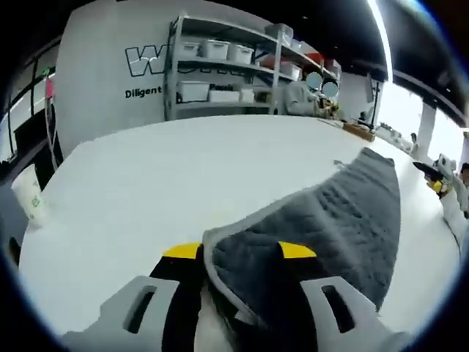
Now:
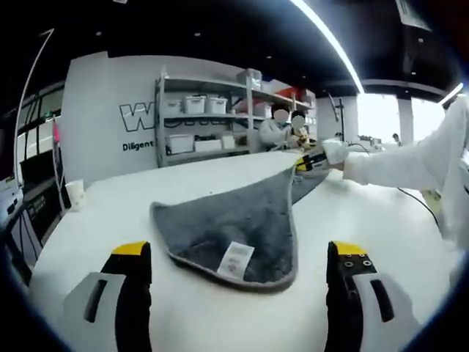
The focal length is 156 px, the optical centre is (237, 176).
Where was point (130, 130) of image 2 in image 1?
[136, 75]
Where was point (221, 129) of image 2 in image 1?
[240, 81]
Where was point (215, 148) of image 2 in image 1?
[231, 100]
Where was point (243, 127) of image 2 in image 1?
[264, 83]
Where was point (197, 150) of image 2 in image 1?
[211, 100]
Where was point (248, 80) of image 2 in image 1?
[279, 34]
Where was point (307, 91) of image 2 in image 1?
[334, 61]
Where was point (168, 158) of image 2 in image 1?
[177, 107]
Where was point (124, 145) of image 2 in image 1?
[127, 92]
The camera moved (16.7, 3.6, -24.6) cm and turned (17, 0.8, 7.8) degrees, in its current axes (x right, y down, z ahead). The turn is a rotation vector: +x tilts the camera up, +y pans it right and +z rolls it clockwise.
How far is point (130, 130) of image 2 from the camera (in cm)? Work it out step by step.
In image 1: (136, 75)
Lens distortion: too large to triangulate
Depth by eye ~ 194.8 cm
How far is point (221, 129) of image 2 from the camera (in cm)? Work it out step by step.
In image 1: (240, 81)
Lens distortion: too large to triangulate
Depth by eye ~ 302.2 cm
